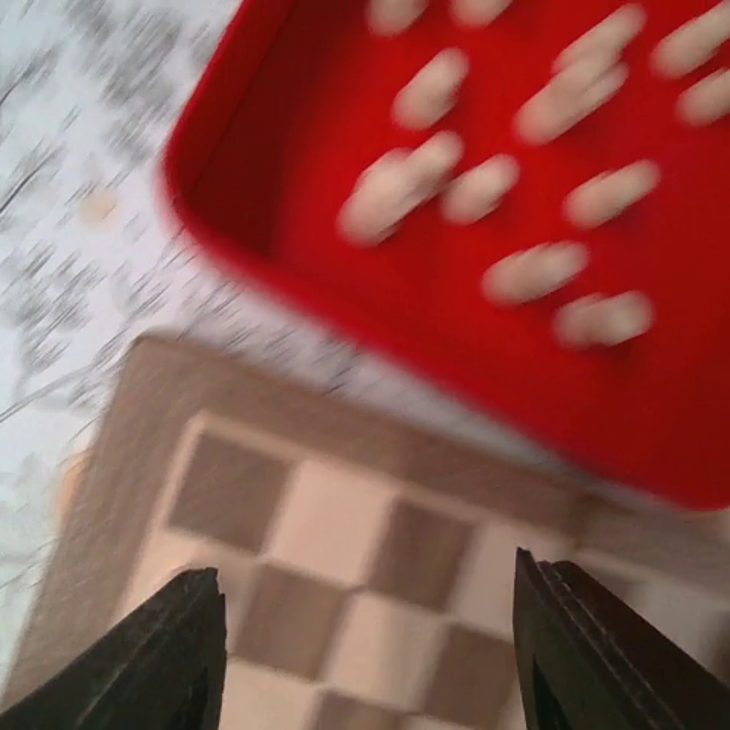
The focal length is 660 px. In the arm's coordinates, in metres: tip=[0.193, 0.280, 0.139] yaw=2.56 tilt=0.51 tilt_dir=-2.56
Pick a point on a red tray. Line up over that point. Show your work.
Red tray: at (660, 409)
Going straight down, the gripper lands at: (316, 495)
Offset right in the picture ≈ 0.125 m
Offset up in the picture ≈ 0.022 m
Picture right, in the arm's axes = (cos(yaw), sin(yaw)) = (cos(2.56), sin(2.56)) = (-0.836, 0.549)
Picture up, in the arm's axes = (-sin(yaw), cos(yaw)) = (-0.549, -0.836)
Move = offset right · picture right + offset up · picture up = 0.125 · (-0.836, 0.549) + 0.022 · (-0.549, -0.836) = (-0.117, 0.050) m
New position = tip + move = (0.193, 0.280) + (-0.117, 0.050) = (0.076, 0.330) m
Distance to move = √((-0.117)² + 0.050²) = 0.127 m
Lined up before the move (within 0.02 m)? 0.127 ≥ 0.02, so no
